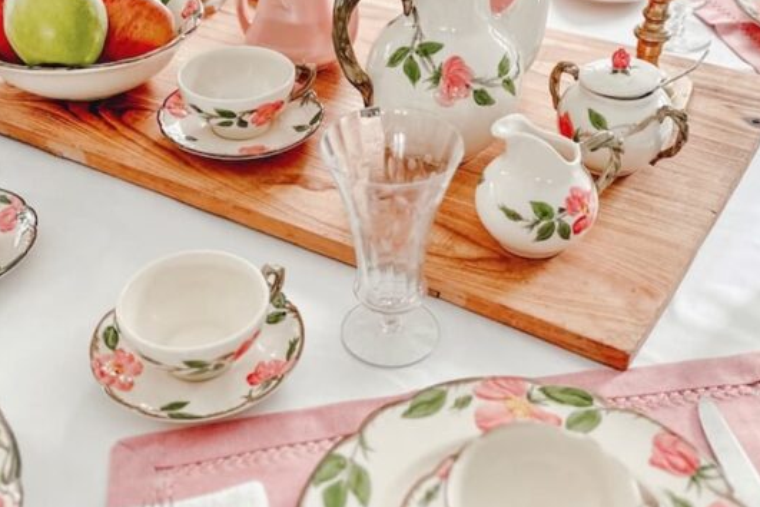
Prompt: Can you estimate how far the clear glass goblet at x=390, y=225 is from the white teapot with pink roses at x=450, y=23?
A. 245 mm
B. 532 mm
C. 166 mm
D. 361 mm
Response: A

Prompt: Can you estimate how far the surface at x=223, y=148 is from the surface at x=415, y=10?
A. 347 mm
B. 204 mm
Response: B

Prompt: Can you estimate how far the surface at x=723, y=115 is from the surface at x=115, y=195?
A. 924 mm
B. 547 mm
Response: B

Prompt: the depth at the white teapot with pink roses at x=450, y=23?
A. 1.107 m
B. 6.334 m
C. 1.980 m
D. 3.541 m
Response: A

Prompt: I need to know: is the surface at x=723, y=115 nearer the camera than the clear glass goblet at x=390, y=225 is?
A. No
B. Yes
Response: A

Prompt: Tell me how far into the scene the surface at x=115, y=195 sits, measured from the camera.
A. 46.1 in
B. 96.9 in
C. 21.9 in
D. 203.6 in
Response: A

